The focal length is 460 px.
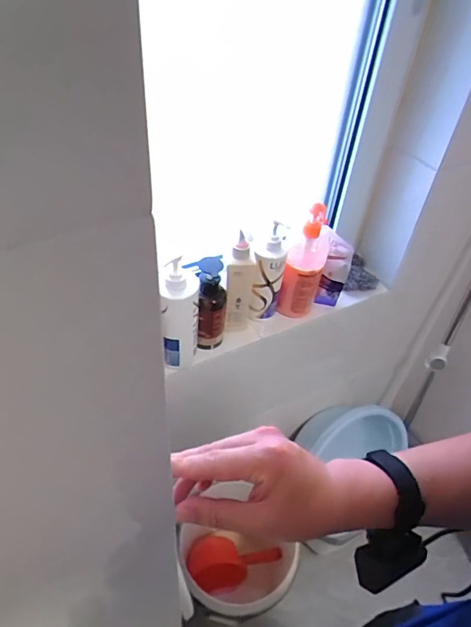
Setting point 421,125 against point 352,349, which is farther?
point 352,349

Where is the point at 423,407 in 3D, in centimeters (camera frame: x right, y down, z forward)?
(53.3, 26.8, 130.0)

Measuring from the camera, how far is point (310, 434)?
1.21 metres

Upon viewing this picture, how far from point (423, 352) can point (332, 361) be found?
263mm

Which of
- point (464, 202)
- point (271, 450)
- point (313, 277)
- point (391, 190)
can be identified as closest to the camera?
point (271, 450)

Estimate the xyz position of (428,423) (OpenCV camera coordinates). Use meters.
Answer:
(0.557, 0.318, 1.325)

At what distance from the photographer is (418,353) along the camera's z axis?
1.34m

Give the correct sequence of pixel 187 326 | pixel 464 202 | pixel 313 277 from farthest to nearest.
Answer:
pixel 464 202 → pixel 313 277 → pixel 187 326

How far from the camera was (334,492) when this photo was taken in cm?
36.9

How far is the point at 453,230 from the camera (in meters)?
1.05

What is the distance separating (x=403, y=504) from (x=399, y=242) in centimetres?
93.6

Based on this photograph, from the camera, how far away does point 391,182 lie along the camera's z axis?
107.4cm

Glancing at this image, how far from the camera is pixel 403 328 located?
1.28 metres

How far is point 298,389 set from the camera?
1.36 metres

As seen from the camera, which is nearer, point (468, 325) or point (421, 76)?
point (421, 76)

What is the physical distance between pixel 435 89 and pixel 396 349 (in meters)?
0.71

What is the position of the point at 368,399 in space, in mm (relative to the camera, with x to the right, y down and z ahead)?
(410, 265, 1417)

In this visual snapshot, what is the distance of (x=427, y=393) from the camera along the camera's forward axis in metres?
1.26

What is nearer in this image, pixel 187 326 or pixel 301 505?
pixel 301 505

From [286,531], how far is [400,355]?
107.8 cm

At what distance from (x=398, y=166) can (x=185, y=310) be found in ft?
2.05

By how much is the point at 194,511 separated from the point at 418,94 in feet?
2.76

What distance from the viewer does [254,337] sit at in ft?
3.03
